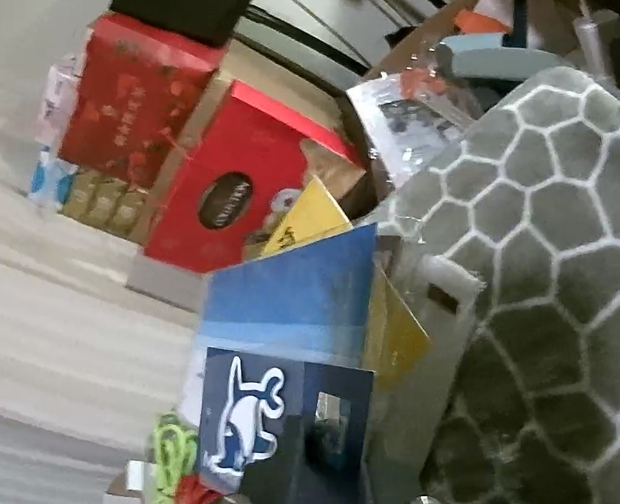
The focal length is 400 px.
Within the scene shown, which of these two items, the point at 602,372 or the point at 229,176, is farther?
the point at 229,176

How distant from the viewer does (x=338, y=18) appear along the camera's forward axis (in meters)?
0.837

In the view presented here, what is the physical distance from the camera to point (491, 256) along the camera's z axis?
0.507ft

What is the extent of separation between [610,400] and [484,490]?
0.056 meters

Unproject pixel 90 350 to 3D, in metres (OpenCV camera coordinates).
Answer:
(-0.350, 0.141, 0.553)

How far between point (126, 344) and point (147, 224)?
24.5cm

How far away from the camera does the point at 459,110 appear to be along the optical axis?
0.456m

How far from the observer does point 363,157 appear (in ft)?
2.070

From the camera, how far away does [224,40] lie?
0.613 metres

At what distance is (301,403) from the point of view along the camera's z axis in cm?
12.0

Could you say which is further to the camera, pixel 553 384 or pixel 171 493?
pixel 171 493

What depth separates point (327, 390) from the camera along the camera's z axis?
0.110 meters

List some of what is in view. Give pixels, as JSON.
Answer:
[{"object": "blue card", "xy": [299, 407]}]

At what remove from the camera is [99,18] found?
491mm

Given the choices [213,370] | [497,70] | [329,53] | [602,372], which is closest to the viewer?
[602,372]

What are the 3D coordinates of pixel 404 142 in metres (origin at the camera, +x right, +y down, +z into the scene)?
(0.119, -0.145, 0.499)

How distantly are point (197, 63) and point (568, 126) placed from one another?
21.90 inches
